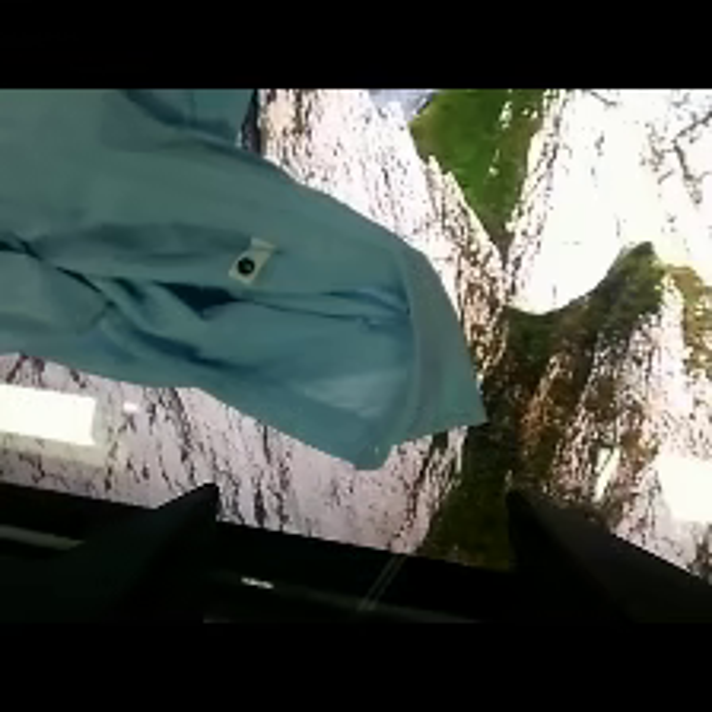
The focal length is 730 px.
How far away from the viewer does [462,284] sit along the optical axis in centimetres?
41.6

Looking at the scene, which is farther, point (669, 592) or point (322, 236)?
point (322, 236)

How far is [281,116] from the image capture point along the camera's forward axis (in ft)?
1.381

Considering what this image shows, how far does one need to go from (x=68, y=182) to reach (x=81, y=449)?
19.7 cm

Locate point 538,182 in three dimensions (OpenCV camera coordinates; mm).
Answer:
(122, -114, 390)

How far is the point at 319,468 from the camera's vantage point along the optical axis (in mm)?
481

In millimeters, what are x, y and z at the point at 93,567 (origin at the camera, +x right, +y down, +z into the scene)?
(-37, 29, 124)

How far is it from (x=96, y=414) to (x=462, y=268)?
0.278 metres

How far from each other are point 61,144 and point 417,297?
0.751ft

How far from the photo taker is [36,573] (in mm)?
121

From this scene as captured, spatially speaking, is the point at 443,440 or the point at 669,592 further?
the point at 443,440

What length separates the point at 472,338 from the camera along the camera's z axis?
42.4cm

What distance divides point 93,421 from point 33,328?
8.2 cm

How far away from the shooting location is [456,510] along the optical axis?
1.493 feet

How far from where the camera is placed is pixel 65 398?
53.0cm

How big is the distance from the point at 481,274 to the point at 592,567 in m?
0.298

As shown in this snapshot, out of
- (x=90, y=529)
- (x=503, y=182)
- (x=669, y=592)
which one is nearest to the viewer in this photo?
(x=669, y=592)

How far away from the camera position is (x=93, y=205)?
44.1cm

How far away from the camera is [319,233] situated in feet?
1.357

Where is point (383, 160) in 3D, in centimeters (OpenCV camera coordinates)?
(4.0, -13.2, 41.0)

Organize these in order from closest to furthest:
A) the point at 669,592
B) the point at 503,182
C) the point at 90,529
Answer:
the point at 669,592, the point at 503,182, the point at 90,529
